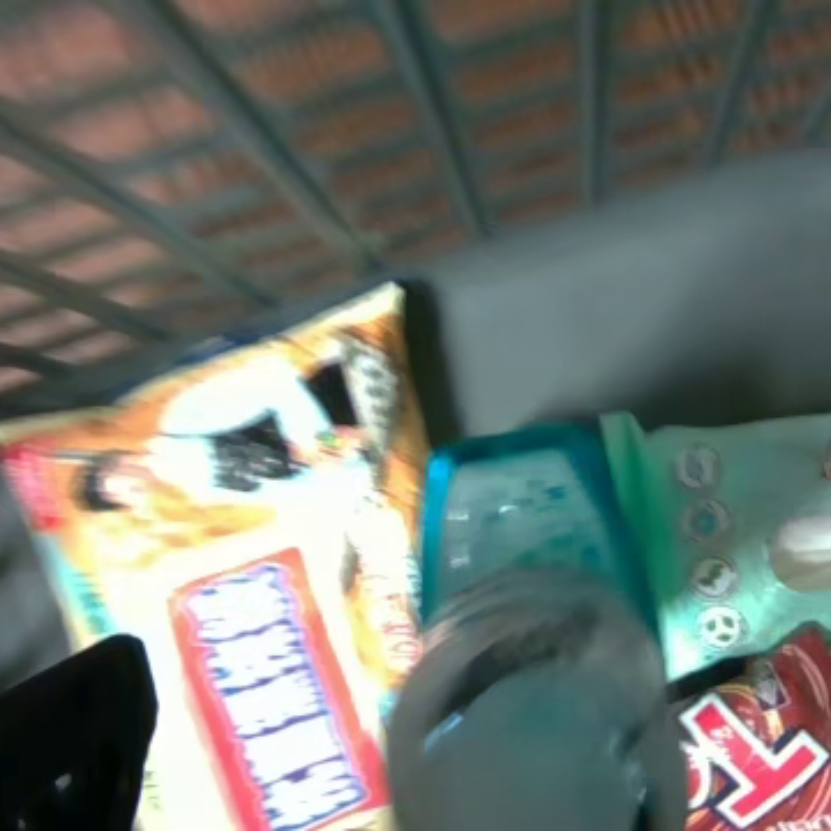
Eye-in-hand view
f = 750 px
For the printed snack bag at (x=218, y=495) to end up at the red-and-white packet at (x=783, y=774), does it shift right or left? Answer in JSON.
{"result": "right"}
Would advancing the gripper 100 millimeters along its pointing direction carry the fingertips beyond the point level with the red-and-white packet at (x=783, y=774)? Answer in JSON.
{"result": true}
To land on the printed snack bag at (x=218, y=495), should the red-and-white packet at (x=783, y=774) move up or down on screen? Answer in JSON.
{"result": "up"}
